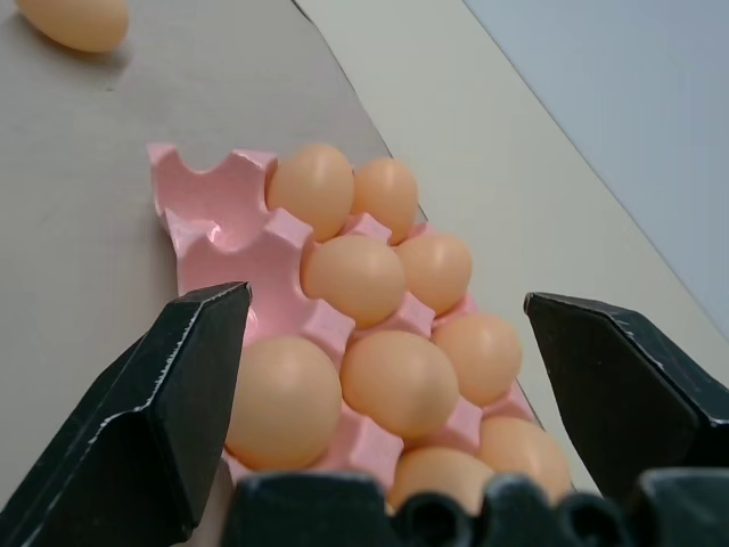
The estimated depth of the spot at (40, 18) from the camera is 7.3 in.
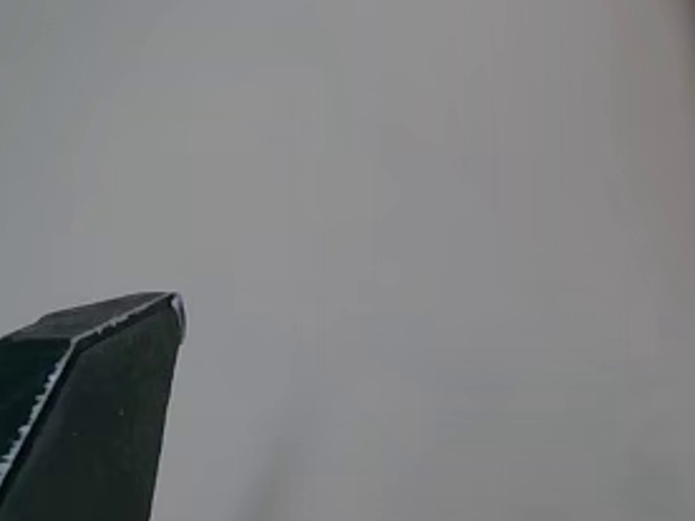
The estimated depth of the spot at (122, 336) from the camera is 3.4 in.
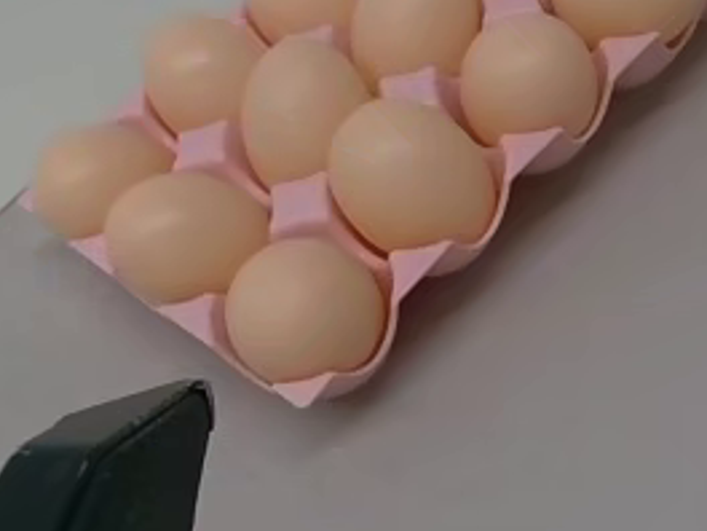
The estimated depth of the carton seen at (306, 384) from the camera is 10.2 in.
